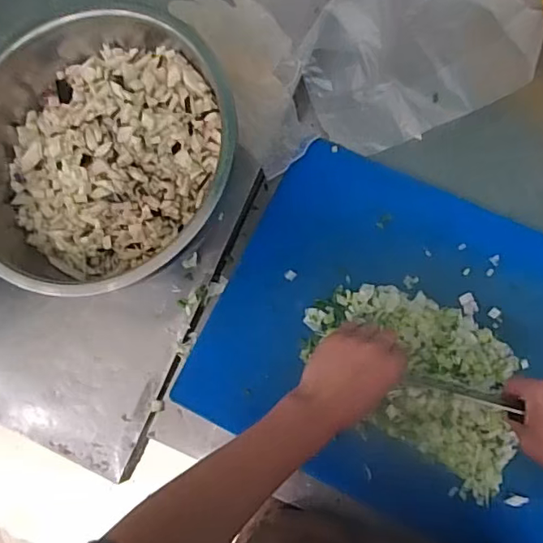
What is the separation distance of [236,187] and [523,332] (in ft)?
1.217

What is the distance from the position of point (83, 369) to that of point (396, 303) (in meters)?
0.384

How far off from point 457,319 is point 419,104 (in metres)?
0.276

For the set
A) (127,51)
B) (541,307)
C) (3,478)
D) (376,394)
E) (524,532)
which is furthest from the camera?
(3,478)

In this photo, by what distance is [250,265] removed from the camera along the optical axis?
63.2 centimetres

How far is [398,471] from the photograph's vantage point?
1.797 feet

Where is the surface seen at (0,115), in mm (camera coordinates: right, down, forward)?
(-343, -194, 694)

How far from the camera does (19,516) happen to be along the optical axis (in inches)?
58.64

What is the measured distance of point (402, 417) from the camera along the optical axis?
549mm

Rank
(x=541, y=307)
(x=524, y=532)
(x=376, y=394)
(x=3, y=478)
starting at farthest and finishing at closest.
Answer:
(x=3, y=478), (x=541, y=307), (x=524, y=532), (x=376, y=394)

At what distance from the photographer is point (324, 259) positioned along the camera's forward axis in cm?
61.4

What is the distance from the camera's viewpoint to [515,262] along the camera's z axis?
1.946 ft

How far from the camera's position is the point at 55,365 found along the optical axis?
645 mm

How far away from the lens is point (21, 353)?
658 millimetres

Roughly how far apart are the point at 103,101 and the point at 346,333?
361mm

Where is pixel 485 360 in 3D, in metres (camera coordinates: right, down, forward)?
(0.234, 0.099, 0.561)

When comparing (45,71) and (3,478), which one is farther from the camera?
(3,478)

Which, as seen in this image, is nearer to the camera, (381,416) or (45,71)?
(381,416)

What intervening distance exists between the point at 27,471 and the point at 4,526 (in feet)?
0.512

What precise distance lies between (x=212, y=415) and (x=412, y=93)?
462 millimetres

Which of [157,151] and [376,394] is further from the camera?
[157,151]

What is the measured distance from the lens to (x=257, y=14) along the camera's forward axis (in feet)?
2.248

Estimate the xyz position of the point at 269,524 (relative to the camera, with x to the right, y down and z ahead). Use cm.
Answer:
(-0.2, 27.2, 54.1)
